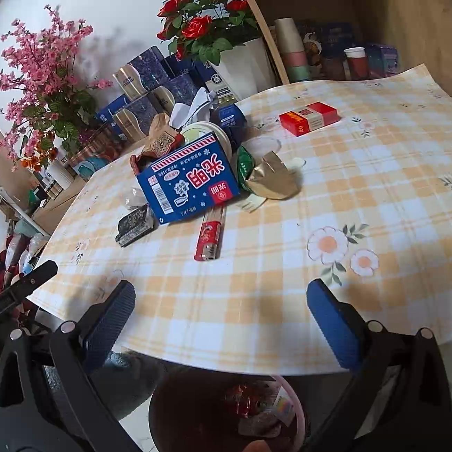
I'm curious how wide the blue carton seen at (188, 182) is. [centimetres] Roughly 8.2 cm.
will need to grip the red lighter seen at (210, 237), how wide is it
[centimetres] Roughly 2.6 cm.
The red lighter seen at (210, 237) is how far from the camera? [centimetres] Roughly 23.1 cm.
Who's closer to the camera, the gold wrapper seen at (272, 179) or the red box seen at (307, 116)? The gold wrapper.
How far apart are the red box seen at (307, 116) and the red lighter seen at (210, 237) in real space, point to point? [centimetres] Roughly 24.7 cm.
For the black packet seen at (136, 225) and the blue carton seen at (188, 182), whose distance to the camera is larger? The black packet.
